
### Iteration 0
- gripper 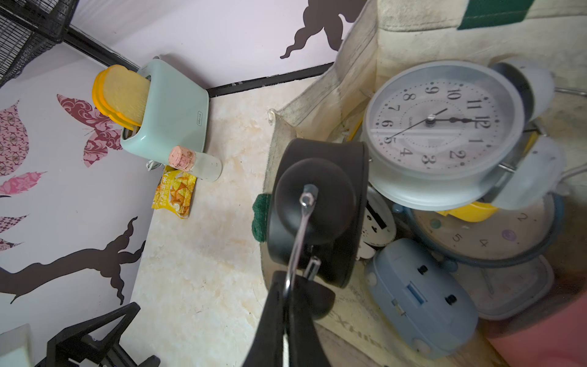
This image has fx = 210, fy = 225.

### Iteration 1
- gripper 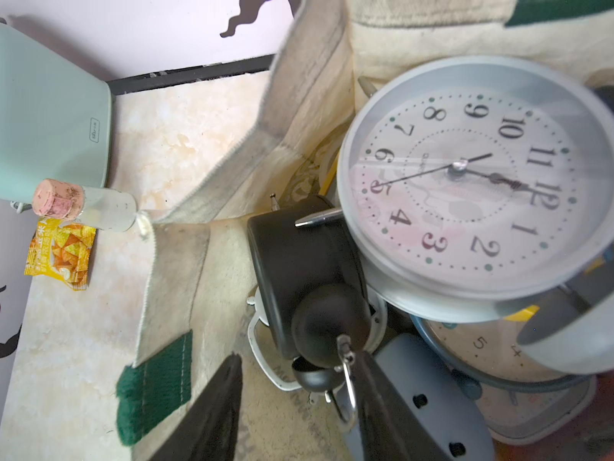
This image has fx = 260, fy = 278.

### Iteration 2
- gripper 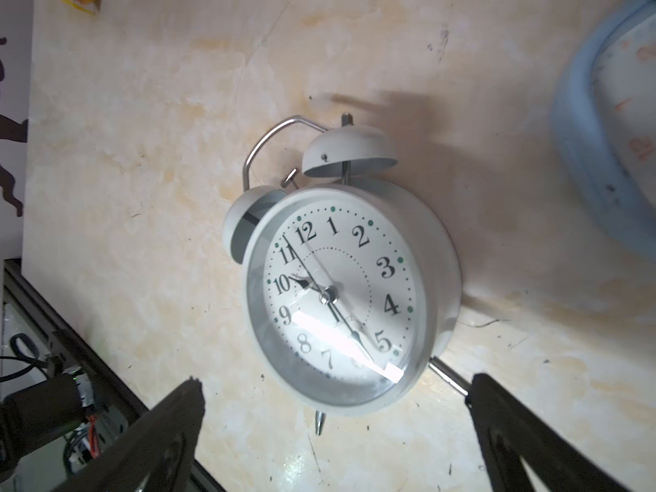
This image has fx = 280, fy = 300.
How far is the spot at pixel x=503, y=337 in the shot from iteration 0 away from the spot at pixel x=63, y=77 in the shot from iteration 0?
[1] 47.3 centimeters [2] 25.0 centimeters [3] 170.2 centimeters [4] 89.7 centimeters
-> 4
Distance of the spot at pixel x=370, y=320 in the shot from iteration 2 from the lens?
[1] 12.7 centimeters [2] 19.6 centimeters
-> 1

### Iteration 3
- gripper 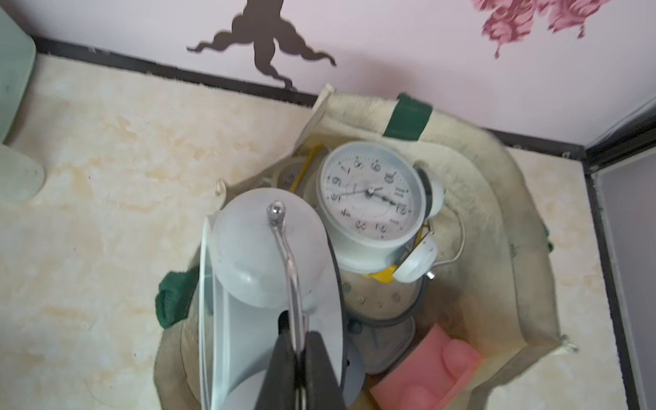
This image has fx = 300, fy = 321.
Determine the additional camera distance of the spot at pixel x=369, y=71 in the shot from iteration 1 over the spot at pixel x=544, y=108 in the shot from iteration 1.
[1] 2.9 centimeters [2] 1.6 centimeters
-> 1
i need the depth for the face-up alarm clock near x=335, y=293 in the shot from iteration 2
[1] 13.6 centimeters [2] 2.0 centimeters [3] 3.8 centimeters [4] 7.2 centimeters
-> 1
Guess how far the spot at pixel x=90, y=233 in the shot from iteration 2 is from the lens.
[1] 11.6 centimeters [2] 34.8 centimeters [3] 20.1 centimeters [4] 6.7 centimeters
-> 2
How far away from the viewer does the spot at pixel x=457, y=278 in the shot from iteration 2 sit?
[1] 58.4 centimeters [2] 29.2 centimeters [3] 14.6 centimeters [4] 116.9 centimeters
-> 3
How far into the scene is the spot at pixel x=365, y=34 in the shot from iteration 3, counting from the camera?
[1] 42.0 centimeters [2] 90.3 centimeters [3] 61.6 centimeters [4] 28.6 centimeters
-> 1
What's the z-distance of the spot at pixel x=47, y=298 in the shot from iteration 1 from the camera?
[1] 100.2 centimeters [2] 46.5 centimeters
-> 2
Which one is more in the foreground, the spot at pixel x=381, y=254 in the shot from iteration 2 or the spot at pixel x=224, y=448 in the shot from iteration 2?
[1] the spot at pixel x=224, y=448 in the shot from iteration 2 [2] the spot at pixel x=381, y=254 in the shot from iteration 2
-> 2
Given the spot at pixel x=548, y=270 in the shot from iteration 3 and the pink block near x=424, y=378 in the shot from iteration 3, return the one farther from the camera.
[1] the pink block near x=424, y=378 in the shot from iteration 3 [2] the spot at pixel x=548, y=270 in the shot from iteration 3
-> 1
